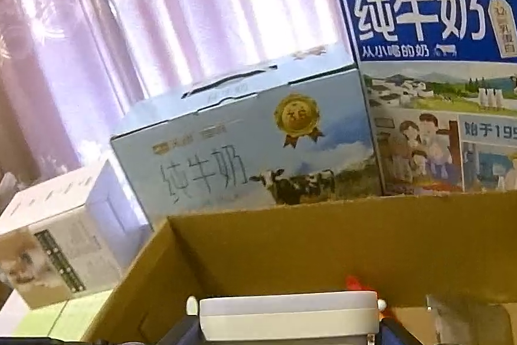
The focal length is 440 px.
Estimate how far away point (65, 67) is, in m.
1.352
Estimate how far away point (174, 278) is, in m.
0.418
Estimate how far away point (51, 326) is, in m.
0.533
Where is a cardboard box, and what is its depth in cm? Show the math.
Location: (282, 133)
Opposite edges: (123, 170), (368, 118)
Apparent size = sqrt((368 - 123)^2 + (170 - 118)^2) = 250 px
Actual size ≈ 27.3 cm
Depth = focal length * actual size / apparent size = 440 * 27.3 / 250 = 48.0 cm
